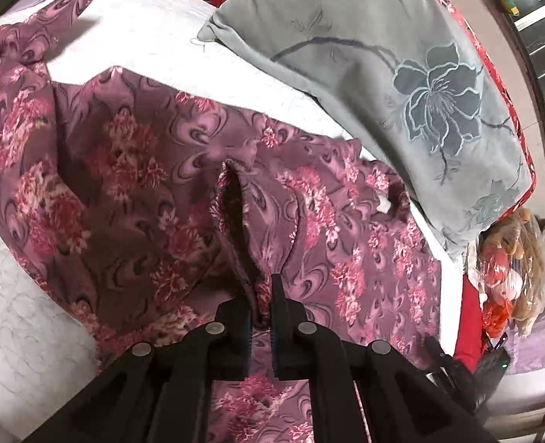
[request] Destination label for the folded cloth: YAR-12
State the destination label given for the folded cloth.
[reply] YAR-12
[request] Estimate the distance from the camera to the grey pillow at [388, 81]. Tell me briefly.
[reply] About 21.8 cm from the camera.
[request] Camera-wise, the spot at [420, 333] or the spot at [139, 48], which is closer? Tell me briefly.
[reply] Looks like the spot at [139, 48].
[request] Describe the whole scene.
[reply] A dark maroon cloth with a floral pattern lies spread over a white surface, with black gripper fingers reaching in from the bottom of the view. A grey pillow with a flower design is at the upper right. Red fabric and some plastic-wrapped items are visible along the right edge.
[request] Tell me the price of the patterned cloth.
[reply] Can't tell from the photo.
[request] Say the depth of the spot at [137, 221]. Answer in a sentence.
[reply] That's 12.0 cm.
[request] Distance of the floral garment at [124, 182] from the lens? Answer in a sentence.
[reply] It's roughly 12.6 cm from the lens.
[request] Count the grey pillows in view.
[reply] There is one grey pillow.
